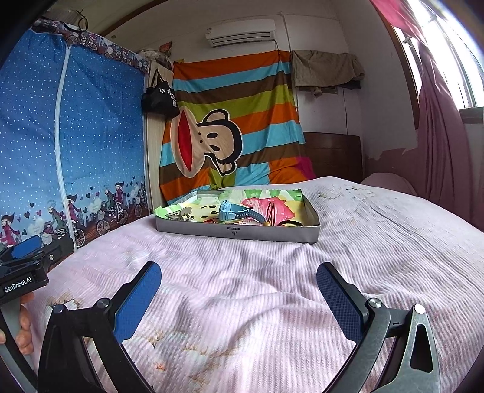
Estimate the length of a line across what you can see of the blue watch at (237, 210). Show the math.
Physical size ≈ 8.8 cm
Endpoints: (219, 210), (257, 212)
Apparent size = sqrt((257 - 219)^2 + (212 - 210)^2) = 38 px
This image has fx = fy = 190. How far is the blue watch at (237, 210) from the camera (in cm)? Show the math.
Distance = focal length * physical size / apparent size = 190 * 8.8 / 38 = 44.0 cm
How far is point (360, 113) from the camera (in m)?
1.44
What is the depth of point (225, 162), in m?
1.55
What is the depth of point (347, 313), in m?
0.07
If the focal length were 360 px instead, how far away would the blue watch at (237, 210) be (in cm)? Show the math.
Distance = focal length * physical size / apparent size = 360 * 8.8 / 38 = 83.4 cm
